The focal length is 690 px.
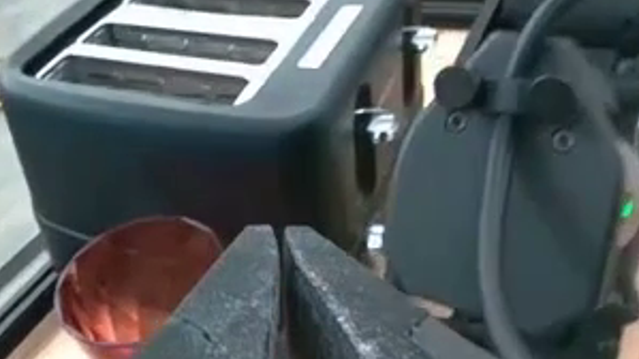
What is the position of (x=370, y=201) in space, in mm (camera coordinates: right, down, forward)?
(29, 13, 426)

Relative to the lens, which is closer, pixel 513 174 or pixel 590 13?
pixel 513 174

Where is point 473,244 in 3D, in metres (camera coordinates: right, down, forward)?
(0.041, 0.017, 0.198)

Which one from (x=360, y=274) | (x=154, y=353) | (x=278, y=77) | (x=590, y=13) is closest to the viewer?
(x=154, y=353)

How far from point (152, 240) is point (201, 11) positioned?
0.564 ft

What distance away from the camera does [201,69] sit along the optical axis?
39.7 cm

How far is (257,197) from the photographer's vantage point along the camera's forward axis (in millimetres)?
358

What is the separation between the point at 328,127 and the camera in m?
0.35

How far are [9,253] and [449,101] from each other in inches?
77.23

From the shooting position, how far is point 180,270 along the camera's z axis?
395 mm

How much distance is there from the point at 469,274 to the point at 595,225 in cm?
3.4

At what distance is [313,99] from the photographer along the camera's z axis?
0.35 metres

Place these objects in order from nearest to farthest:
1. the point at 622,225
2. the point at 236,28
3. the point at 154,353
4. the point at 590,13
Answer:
the point at 154,353
the point at 622,225
the point at 590,13
the point at 236,28

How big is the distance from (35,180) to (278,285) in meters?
0.37

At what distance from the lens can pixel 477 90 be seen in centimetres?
19.5

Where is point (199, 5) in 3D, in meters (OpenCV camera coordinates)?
(-0.085, -0.123, 0.475)

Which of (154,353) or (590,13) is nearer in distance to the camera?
(154,353)

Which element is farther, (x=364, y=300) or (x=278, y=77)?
(x=278, y=77)

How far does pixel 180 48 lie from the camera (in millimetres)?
421

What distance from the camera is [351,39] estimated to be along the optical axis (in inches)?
15.65

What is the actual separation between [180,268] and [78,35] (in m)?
0.17

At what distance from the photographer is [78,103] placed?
36.2 cm
